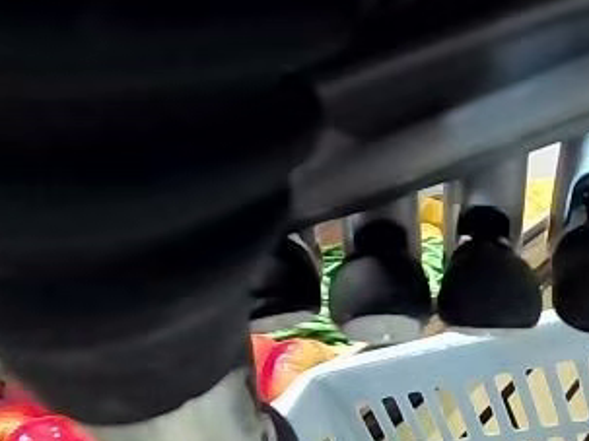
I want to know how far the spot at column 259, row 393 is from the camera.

Around 8 cm.

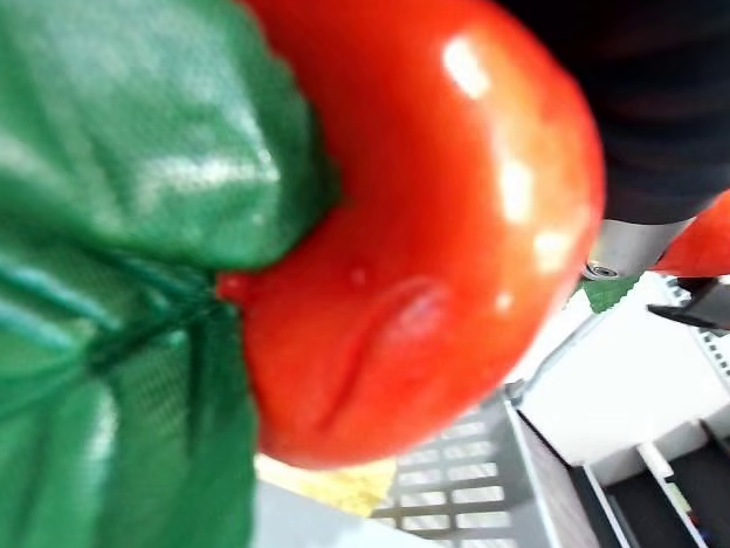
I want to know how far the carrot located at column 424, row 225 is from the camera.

Around 7 cm.

